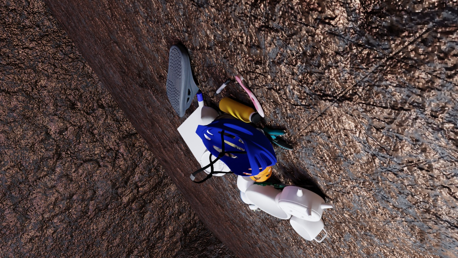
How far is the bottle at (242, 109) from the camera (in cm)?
93.2
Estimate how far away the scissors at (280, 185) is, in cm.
101.1
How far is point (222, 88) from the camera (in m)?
0.963
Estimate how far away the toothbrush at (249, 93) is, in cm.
85.6
